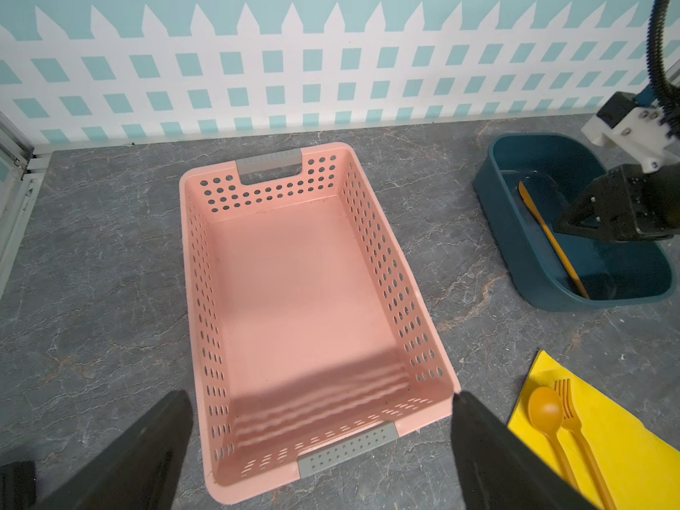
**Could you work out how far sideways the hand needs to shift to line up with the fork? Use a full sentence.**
The lateral move that lines the hand up with the fork is 27.5 centimetres right.

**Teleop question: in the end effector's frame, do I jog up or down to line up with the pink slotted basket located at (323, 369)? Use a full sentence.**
To aim directly at the pink slotted basket located at (323, 369), the end effector must shift, in its own frame, down.

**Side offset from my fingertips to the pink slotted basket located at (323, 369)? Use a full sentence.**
Measured sideways from the fingers, the position of the pink slotted basket is 0.7 centimetres right.

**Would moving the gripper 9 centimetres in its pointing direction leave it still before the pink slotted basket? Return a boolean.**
True

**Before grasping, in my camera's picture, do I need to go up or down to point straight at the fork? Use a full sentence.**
In the camera picture, the jaws need to travel toward the fork by going down.

